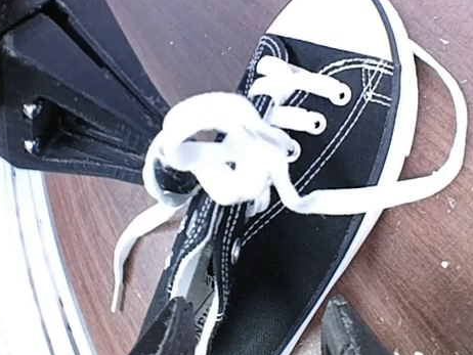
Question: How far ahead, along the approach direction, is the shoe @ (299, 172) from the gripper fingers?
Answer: Something like 2.4in.

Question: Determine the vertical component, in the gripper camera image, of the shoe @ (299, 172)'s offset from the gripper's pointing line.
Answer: Moving 0.5in up aligns it.

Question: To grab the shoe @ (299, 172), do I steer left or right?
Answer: The shoe @ (299, 172)? right.

